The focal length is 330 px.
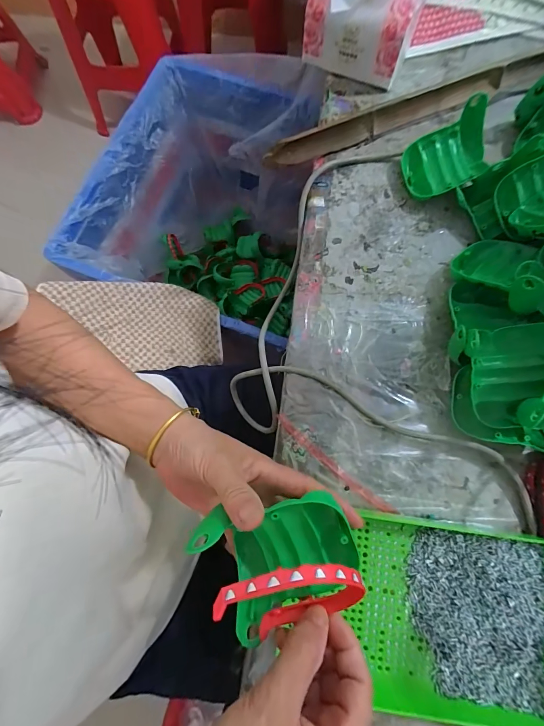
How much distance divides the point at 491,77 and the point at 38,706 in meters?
0.69

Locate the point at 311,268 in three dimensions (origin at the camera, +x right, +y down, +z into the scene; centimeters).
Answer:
(4.7, -11.4, 39.1)

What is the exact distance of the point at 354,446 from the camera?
34.5 cm

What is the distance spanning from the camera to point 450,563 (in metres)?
0.30

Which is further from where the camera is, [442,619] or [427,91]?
[427,91]

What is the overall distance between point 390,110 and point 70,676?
584 mm

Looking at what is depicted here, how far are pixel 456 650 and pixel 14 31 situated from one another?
1.75 metres

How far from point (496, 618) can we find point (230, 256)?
95.9cm

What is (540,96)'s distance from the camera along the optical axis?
36.9 cm

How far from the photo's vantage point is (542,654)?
28.4cm

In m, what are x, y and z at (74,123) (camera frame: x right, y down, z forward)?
(-0.744, -0.903, 1.226)

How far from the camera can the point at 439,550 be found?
30.6 cm

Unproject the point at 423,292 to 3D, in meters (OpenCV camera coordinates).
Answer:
(0.177, -0.082, 0.380)

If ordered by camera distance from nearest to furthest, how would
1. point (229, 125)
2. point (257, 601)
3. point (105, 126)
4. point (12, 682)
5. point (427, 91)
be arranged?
1. point (12, 682)
2. point (257, 601)
3. point (427, 91)
4. point (229, 125)
5. point (105, 126)

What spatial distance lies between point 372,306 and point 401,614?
0.31m

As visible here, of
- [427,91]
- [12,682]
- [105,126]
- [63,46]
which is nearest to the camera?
[12,682]

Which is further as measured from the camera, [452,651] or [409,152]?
[409,152]

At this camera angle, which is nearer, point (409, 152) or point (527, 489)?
point (527, 489)

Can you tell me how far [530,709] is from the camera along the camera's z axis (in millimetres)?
277

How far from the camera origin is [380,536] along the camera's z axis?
314mm

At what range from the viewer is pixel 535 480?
325 mm

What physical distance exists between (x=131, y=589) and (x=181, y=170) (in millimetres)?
932

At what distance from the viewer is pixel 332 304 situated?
0.38 metres
